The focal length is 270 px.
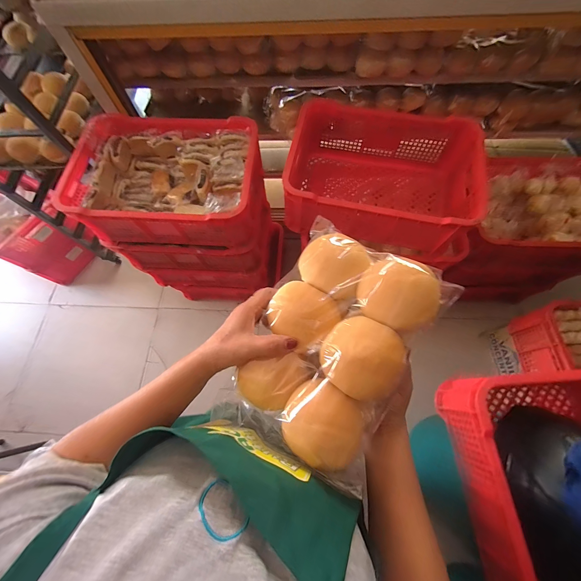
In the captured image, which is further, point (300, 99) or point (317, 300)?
point (300, 99)

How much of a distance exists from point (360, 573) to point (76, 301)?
1697 mm

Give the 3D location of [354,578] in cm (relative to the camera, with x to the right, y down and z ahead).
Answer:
(4.9, 21.9, 20.2)

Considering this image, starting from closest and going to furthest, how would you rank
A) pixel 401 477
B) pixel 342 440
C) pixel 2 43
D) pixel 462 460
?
pixel 342 440
pixel 401 477
pixel 462 460
pixel 2 43

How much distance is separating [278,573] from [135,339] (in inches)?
57.36

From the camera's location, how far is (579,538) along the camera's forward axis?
0.403m

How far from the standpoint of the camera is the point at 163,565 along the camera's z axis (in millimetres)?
163

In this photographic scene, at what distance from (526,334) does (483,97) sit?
83.1 centimetres

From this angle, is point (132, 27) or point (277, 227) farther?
point (277, 227)

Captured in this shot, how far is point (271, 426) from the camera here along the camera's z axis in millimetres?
316

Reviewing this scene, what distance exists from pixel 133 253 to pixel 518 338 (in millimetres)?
1378

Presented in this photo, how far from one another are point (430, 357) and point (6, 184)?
1940 millimetres

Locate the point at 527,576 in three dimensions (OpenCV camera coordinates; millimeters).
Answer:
(377, 456, 423)

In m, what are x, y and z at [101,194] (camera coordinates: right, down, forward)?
(-0.596, -0.302, 0.836)

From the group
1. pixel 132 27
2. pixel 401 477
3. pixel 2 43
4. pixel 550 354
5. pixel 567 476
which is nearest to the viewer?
pixel 401 477

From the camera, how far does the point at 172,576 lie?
0.161m

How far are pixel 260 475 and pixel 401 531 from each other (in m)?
0.190

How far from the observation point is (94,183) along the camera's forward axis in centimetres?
80.1

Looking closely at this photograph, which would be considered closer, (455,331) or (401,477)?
(401,477)

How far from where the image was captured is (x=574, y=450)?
0.419 meters

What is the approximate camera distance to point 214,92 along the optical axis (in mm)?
1081

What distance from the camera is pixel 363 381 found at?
0.891ft

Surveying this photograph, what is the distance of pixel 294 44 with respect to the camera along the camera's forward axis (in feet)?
2.532
